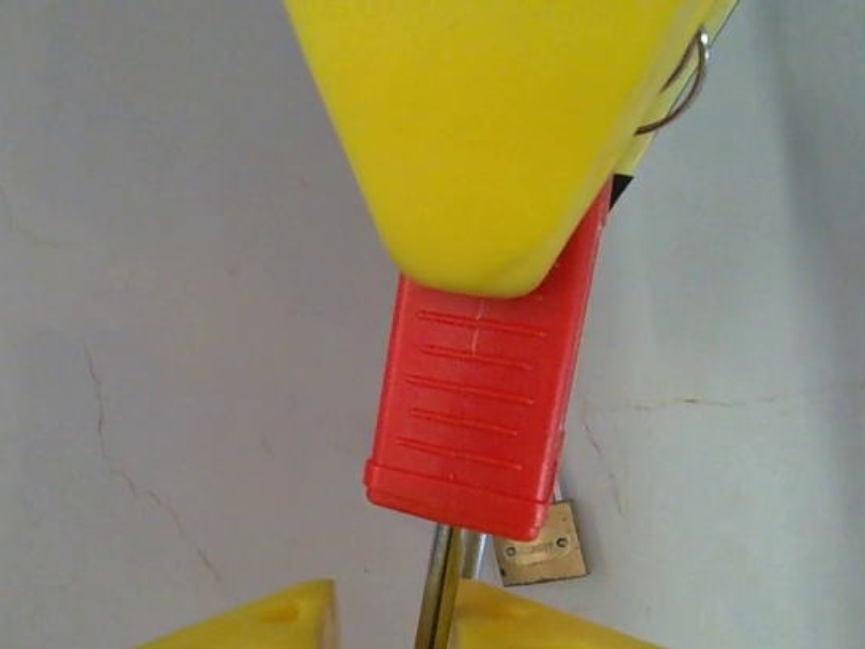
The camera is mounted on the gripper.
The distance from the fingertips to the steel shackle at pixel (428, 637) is 13 mm.
